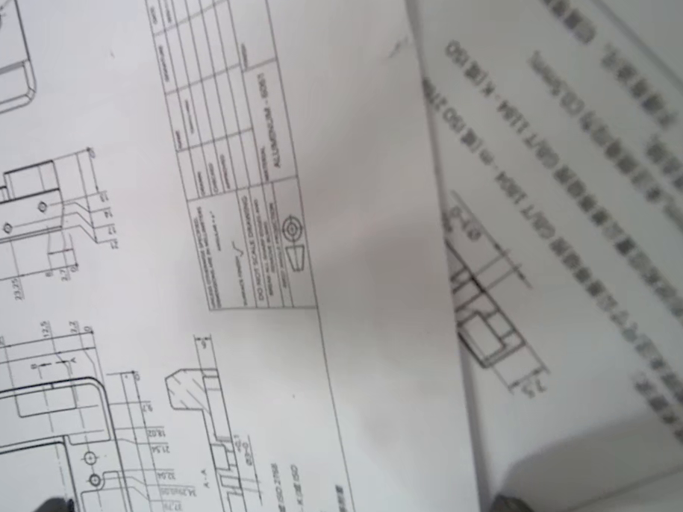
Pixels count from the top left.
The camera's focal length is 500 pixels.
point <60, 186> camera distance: 129mm
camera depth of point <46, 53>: 122mm
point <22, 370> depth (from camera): 145mm
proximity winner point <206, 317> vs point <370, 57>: point <370, 57>
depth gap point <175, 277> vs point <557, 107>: 42mm
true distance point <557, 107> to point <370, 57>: 33mm
